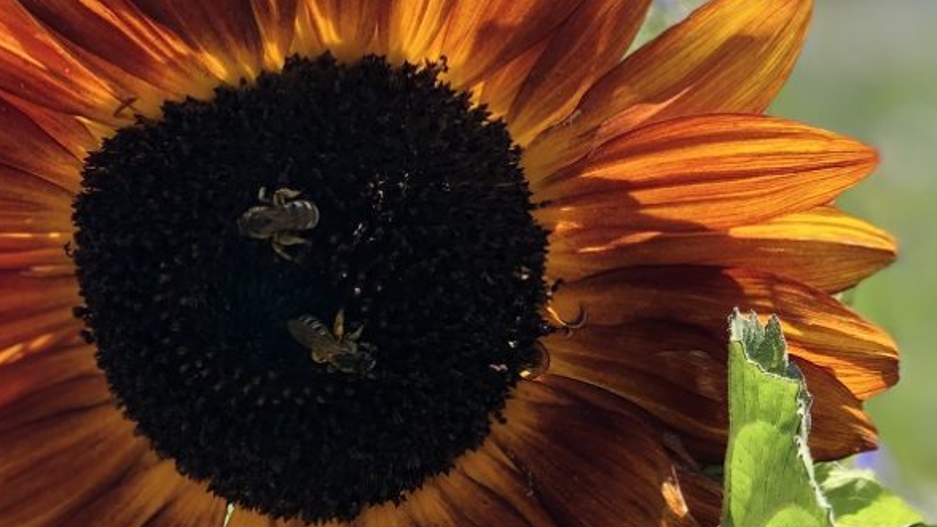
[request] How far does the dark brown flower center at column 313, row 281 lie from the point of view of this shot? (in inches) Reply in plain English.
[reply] The dark brown flower center at column 313, row 281 sits 16.9 in from the camera.
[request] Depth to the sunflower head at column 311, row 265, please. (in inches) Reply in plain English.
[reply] The distance from the camera to the sunflower head at column 311, row 265 is 16.9 in.
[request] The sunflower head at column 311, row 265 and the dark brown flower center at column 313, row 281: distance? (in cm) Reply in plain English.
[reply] The real-world distance between the sunflower head at column 311, row 265 and the dark brown flower center at column 313, row 281 is approximately 0.2 cm.
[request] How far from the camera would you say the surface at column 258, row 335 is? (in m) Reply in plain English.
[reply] The surface at column 258, row 335 appears at a camera distance of 0.437 m.
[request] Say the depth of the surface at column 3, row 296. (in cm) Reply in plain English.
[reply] The range from the camera to the surface at column 3, row 296 is 44.9 cm.
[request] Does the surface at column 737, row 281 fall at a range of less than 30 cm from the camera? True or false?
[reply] false
